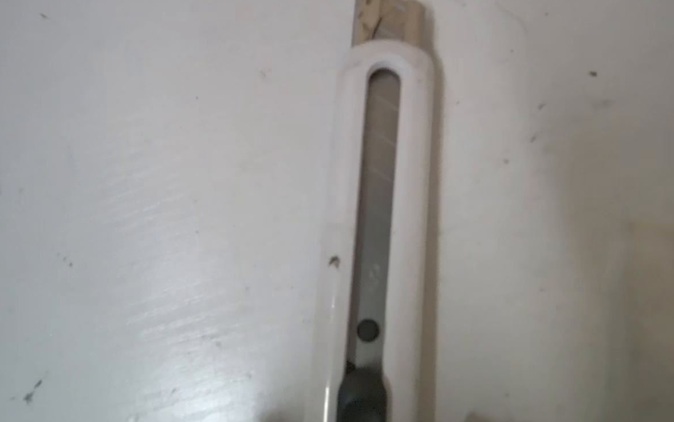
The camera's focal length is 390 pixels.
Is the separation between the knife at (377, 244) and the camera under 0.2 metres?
Yep
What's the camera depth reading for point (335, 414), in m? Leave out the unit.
0.088
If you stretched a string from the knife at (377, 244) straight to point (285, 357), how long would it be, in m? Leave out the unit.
0.038
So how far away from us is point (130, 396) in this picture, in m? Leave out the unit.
0.103
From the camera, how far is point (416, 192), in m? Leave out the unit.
0.102
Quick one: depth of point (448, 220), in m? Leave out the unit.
0.104
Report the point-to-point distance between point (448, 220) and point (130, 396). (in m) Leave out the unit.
0.099
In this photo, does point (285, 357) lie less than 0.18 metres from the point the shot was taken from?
Yep
